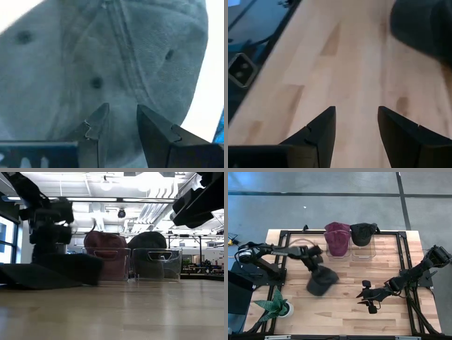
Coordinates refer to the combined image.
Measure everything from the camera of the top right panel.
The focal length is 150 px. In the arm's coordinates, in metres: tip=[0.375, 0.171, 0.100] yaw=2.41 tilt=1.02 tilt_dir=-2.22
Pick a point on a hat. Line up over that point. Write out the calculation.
Hat: at (446, 28)
Where the gripper would land: (363, 152)
Gap right in the image ≈ 0.144 m
Gap up in the image ≈ 0.168 m
Image right, in the arm's axes = (cos(yaw), sin(yaw)) = (cos(2.41), sin(2.41)) = (-0.744, 0.668)
Image up, in the arm's axes = (-sin(yaw), cos(yaw)) = (-0.668, -0.744)
Move = gap right × image right + gap up × image up = 0.144 × (-0.744, 0.668) + 0.168 × (-0.668, -0.744) = (-0.219, -0.029) m
New position = tip + move = (0.375, 0.171) + (-0.219, -0.029) = (0.156, 0.142) m
Length of the move = √((-0.219)² + (-0.029)²) = 0.221 m
Lined up to begin with (within 0.02 m)? 0.221 ≥ 0.02, so no
